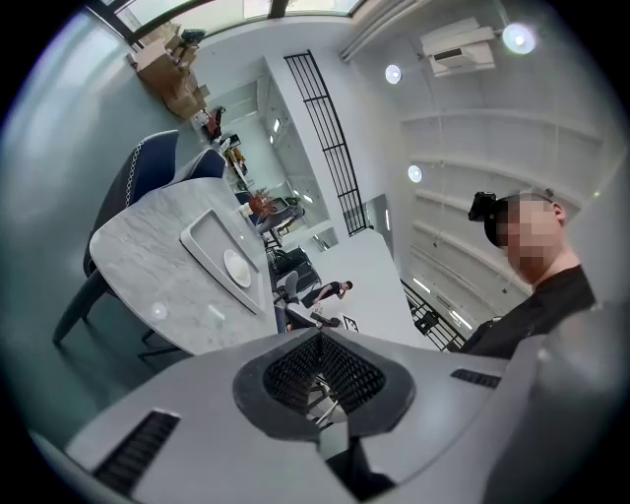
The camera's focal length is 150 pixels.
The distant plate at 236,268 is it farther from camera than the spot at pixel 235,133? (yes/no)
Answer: No.
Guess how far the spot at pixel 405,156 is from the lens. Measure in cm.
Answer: It's roughly 424.9 cm from the lens.
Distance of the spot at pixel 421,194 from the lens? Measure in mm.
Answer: Looks like 4557 mm.
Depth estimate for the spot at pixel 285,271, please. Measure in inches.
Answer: Roughly 147.1 in from the viewpoint.
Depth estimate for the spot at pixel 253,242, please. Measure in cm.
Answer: The camera is 96.7 cm from the spot at pixel 253,242.
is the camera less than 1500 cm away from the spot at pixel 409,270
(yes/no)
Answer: Yes.
